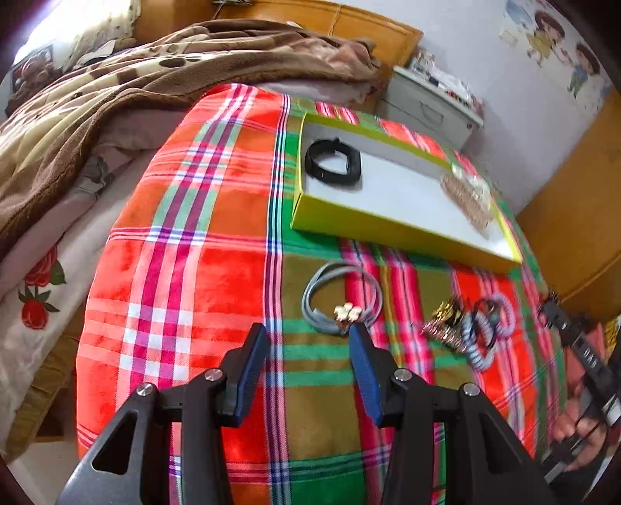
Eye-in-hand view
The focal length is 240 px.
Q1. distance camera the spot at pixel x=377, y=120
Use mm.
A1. 336 millimetres

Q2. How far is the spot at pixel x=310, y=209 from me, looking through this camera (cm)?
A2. 15.4 centimetres

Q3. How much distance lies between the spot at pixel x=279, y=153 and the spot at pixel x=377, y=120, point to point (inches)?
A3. 9.1 inches

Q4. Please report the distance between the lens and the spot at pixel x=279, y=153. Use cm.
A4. 21.6 centimetres

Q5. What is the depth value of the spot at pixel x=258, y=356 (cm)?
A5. 10.0 centimetres

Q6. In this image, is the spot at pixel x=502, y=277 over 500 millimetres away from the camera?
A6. no

